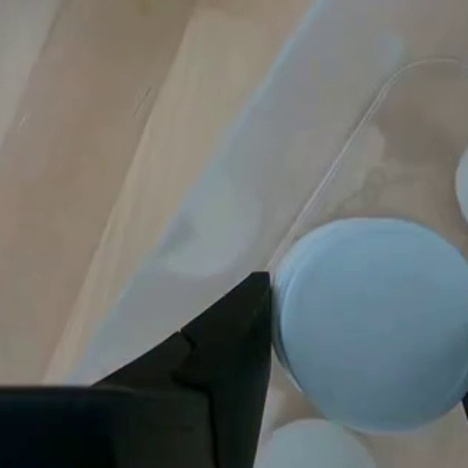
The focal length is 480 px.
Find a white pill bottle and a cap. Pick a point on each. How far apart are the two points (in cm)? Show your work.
White pill bottle: at (377, 327), depth ≈ 8.2 cm
Cap: at (285, 327), depth ≈ 8.3 cm
Gap across the image ≈ 1.6 cm
Depth gap = 8.3 - 8.2 = 0.1 cm
Straight-line distance = √(gap across the image² + depth gap²) = √(1.6² + 0.1²) = 1.6 cm
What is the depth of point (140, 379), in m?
0.061
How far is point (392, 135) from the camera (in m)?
0.159
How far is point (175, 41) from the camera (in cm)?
16.8
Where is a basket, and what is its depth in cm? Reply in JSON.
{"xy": [415, 134], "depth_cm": 15.8}
